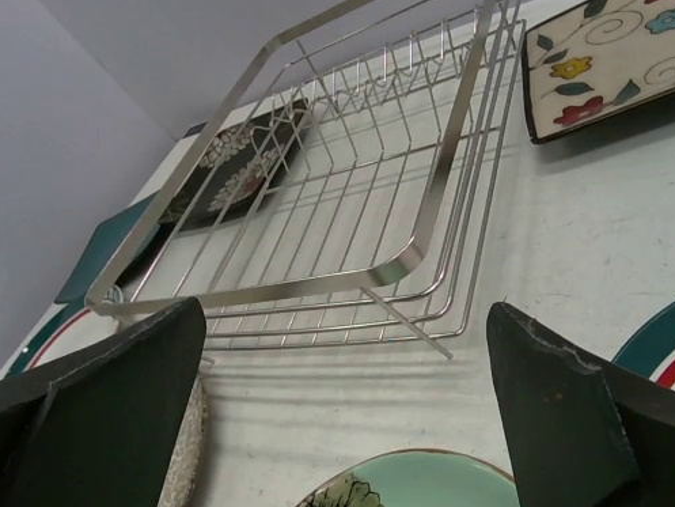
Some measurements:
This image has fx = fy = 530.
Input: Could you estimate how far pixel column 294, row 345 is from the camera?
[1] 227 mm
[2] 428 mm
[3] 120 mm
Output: [2] 428 mm
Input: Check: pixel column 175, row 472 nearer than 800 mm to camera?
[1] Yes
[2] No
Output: [1] Yes
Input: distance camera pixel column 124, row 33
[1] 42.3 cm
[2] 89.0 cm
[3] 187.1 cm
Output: [2] 89.0 cm
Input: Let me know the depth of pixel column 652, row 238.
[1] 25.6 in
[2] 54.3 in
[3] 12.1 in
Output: [3] 12.1 in
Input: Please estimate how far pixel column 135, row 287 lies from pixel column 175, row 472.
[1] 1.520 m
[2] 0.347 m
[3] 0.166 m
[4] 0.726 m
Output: [2] 0.347 m
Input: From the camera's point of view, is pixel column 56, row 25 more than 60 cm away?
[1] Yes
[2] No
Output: [1] Yes
